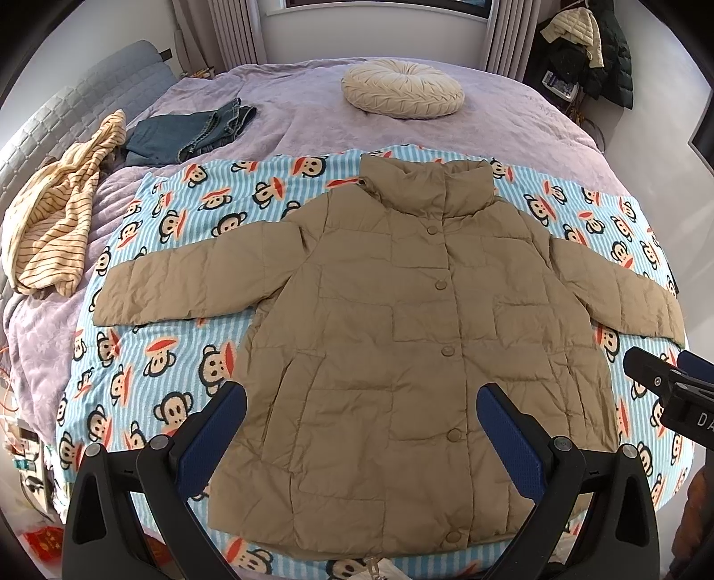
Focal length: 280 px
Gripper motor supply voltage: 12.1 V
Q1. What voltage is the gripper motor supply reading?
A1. The gripper motor supply is reading 12.1 V.

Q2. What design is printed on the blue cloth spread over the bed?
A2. Cartoon monkeys on stripes

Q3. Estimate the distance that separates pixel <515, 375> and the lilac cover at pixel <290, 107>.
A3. I'd say 36.2 in.

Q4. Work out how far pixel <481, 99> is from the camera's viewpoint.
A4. About 27.3 in.

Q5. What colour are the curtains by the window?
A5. Greyish

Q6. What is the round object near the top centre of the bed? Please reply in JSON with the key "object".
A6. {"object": "cushion"}

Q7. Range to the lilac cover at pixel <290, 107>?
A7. 27.2 in or so.

